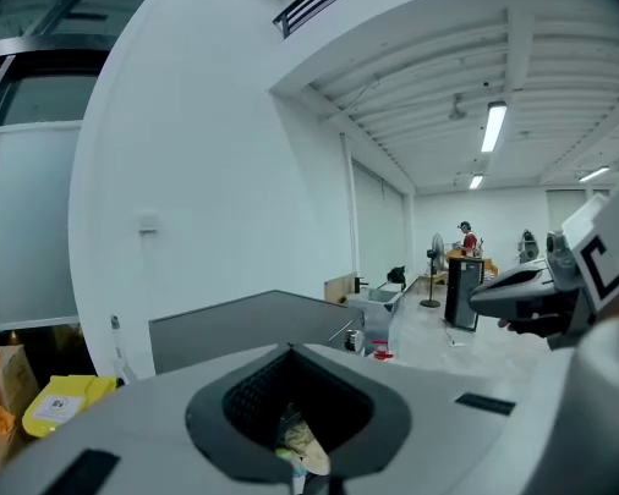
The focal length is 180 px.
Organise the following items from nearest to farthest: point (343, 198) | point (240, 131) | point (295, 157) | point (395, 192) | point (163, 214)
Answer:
point (163, 214), point (240, 131), point (295, 157), point (343, 198), point (395, 192)

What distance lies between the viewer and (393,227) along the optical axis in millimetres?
3927

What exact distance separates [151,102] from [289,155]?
3.293ft

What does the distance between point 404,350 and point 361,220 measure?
71.22 inches

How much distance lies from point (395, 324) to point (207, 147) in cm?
206.9

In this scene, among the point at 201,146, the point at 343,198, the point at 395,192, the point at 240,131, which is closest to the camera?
the point at 201,146

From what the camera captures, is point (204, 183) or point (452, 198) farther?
point (452, 198)

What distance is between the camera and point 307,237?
1517 mm

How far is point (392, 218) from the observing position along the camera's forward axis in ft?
12.782

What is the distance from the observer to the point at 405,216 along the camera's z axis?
15.933 feet

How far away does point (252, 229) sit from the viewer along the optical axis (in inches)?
43.91

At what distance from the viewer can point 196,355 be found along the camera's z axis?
33.6 centimetres

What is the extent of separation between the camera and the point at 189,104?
0.773 metres

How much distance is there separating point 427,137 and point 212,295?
347.3cm

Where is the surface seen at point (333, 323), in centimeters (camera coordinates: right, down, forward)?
(7.2, 21.8, 51.1)

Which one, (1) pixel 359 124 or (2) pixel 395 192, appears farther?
(2) pixel 395 192

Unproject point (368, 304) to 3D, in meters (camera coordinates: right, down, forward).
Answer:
(0.550, 0.523, 1.634)

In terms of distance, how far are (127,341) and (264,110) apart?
168.8 cm

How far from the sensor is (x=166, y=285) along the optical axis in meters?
0.723

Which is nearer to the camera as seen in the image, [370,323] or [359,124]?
[370,323]

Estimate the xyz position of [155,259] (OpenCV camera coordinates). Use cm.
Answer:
(-71.3, 5.4, 69.1)

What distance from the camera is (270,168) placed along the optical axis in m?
1.235

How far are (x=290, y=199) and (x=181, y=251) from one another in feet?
2.802
